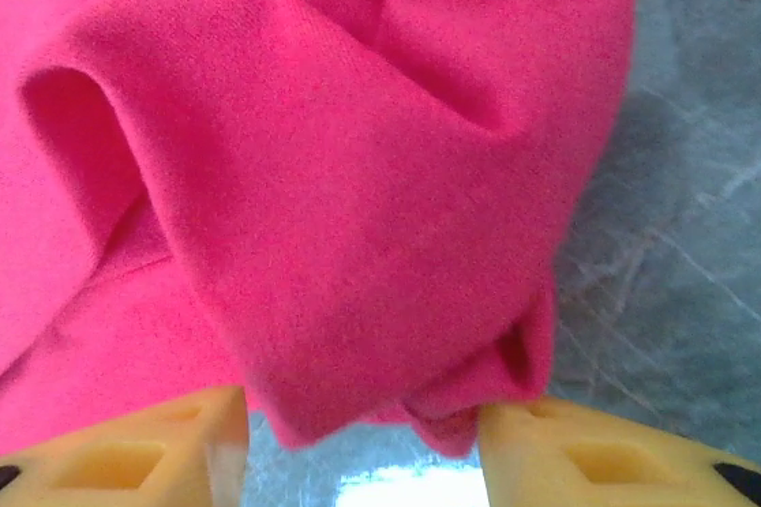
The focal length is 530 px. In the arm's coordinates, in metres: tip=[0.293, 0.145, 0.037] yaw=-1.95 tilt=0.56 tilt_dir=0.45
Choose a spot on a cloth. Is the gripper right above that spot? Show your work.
Cloth: pixel (262, 138)
Going straight down, the gripper lands at: (362, 409)
Offset right in the picture ≈ -0.011 m
Offset up in the picture ≈ 0.047 m
Picture right, in the arm's axes = (cos(yaw), sin(yaw)) = (cos(-1.95), sin(-1.95)) = (-0.370, -0.929)
Picture up, in the arm's axes = (-sin(yaw), cos(yaw)) = (0.929, -0.370)
Move = offset right · picture right + offset up · picture up = -0.011 · (-0.370, -0.929) + 0.047 · (0.929, -0.370) = (0.048, -0.007) m
New position = tip + move = (0.293, 0.145) + (0.048, -0.007) = (0.341, 0.138) m
Distance to move = √(0.048² + (-0.007)²) = 0.049 m
Lined up (within 0.02 m)? 0.049 ≥ 0.02, so no
